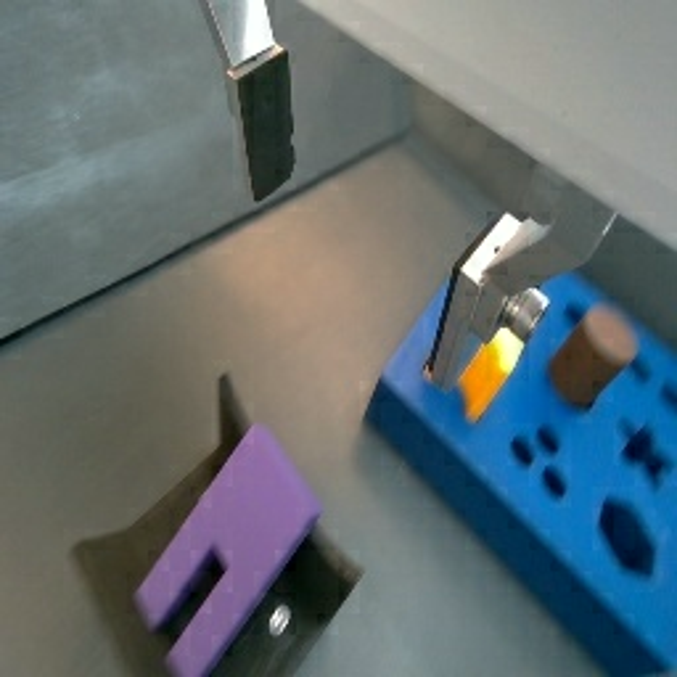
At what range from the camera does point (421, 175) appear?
0.540 m

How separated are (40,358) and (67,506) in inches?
3.82

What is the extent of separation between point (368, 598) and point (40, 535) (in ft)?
0.706

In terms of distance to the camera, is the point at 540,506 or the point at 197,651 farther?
the point at 540,506

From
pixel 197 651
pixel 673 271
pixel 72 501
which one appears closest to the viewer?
pixel 197 651

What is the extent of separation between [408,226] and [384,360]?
158 mm

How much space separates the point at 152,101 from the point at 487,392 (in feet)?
1.119

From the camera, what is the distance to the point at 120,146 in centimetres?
35.5

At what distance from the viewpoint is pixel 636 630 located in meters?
0.258

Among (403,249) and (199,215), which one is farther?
(403,249)

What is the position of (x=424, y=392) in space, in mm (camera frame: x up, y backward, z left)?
(-31, -312, -71)

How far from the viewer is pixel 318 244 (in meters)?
0.438

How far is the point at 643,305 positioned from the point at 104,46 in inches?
22.56

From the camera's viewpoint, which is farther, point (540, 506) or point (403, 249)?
point (403, 249)

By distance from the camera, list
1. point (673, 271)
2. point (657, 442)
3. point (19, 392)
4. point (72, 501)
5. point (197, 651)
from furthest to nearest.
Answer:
point (673, 271) > point (657, 442) > point (19, 392) > point (72, 501) > point (197, 651)

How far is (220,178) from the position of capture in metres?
0.411

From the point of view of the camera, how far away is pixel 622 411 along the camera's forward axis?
1.132 ft

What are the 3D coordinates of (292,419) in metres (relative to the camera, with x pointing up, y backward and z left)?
(-0.049, -0.335, 0.031)

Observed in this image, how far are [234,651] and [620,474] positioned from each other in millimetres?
294

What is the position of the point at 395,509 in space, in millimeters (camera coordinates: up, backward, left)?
(-99, -317, -50)

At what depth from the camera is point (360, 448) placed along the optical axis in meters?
0.336

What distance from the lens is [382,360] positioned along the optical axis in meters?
0.383

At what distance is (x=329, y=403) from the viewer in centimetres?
34.9
